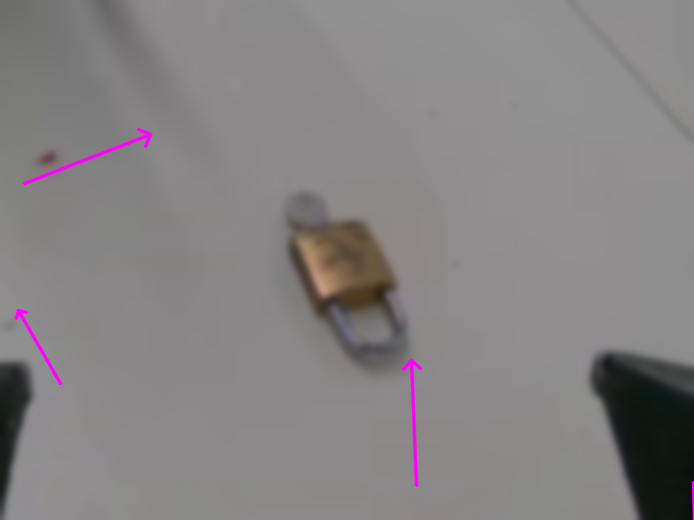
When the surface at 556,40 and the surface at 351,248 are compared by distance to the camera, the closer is the surface at 351,248.
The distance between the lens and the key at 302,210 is 24.4 centimeters.
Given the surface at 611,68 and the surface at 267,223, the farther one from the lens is the surface at 611,68.
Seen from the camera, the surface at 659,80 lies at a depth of 33.3 centimeters.
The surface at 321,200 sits 24.8 centimeters from the camera.
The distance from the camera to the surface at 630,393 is 9.9 centimeters.
